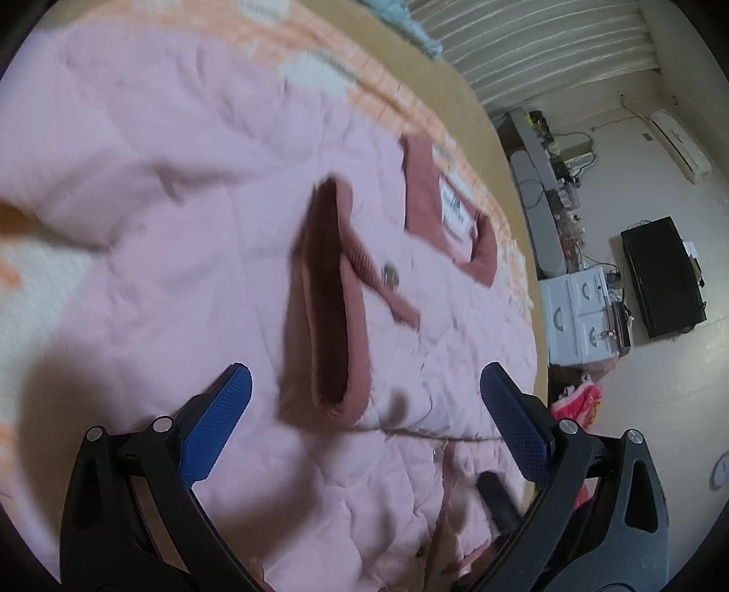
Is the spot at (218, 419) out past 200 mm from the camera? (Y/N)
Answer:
N.
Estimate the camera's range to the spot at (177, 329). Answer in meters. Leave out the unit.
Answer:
0.095
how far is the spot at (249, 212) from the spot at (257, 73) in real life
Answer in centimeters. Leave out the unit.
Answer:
12.7
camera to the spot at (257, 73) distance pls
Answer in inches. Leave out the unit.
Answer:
6.0
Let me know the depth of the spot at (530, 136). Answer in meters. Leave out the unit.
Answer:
1.857
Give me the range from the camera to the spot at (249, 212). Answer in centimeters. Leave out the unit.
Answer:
13.5
